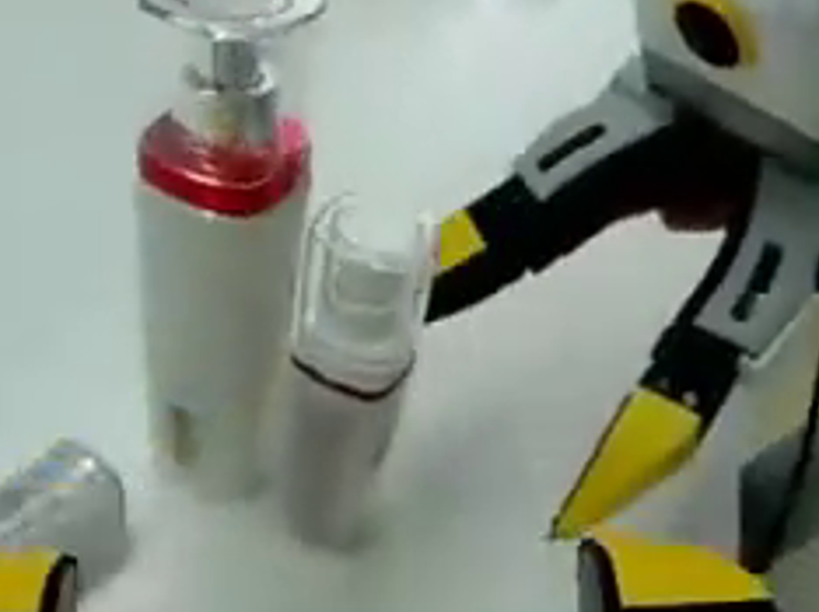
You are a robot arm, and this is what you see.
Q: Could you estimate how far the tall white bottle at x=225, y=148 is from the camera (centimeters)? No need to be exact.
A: It's roughly 18 centimeters from the lens.
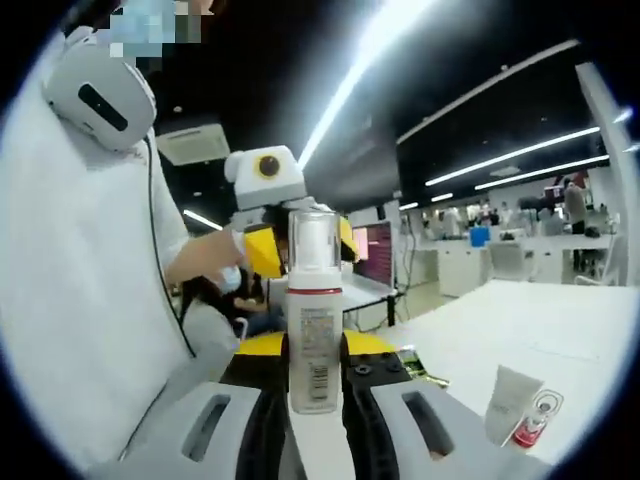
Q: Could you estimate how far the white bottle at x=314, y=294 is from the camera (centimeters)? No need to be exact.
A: It's roughly 10 centimeters from the lens.
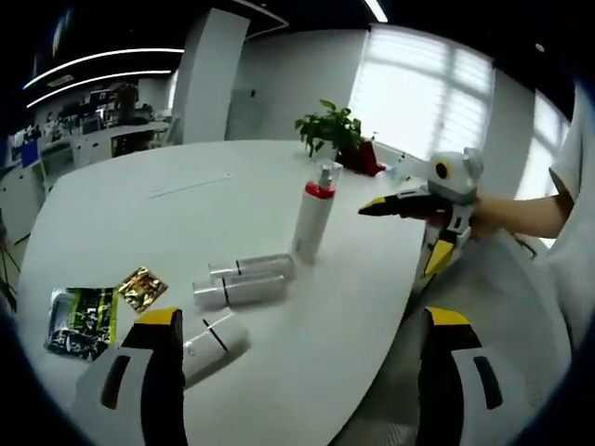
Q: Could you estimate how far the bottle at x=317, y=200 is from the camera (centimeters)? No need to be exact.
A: It's roughly 27 centimeters from the lens.
